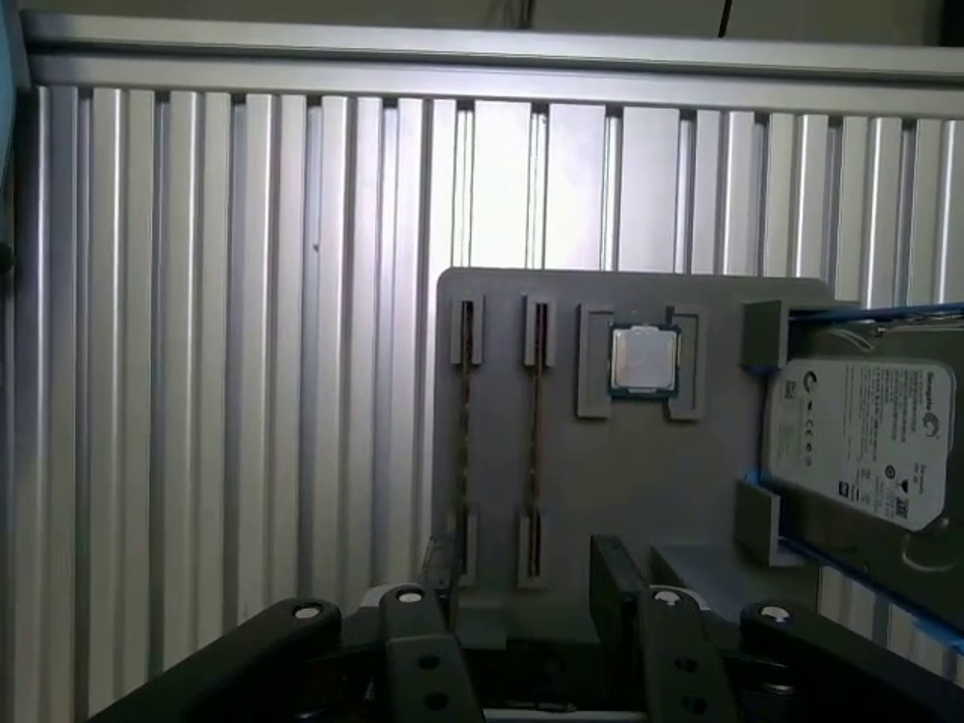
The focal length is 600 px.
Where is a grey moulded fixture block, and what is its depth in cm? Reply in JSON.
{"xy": [594, 402], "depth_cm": 30.3}
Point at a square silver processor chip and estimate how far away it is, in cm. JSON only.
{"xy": [643, 350], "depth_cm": 29.8}
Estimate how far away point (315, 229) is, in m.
0.312
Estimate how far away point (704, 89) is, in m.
0.313
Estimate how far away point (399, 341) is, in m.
0.314
